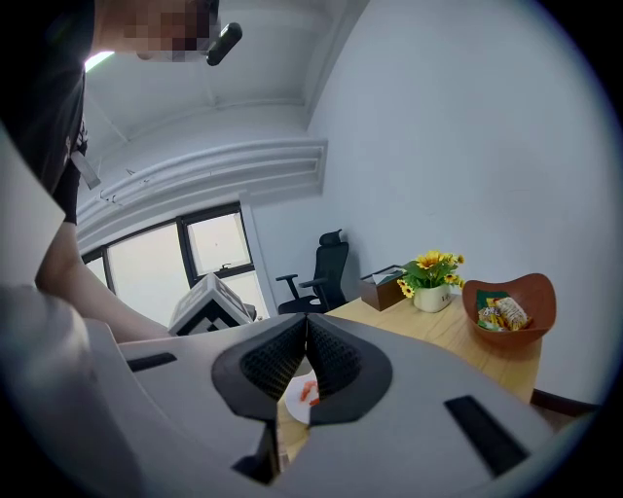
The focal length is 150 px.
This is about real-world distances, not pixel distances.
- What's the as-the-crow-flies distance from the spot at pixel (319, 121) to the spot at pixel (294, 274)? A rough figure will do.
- 177 centimeters
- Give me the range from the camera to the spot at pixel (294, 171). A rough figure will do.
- 181 centimeters
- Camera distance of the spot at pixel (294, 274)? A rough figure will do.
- 156 centimeters
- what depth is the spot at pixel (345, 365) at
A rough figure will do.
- 6 centimeters
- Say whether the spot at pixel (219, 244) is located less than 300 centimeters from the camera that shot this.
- Yes
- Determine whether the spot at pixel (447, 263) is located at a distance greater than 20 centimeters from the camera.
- Yes
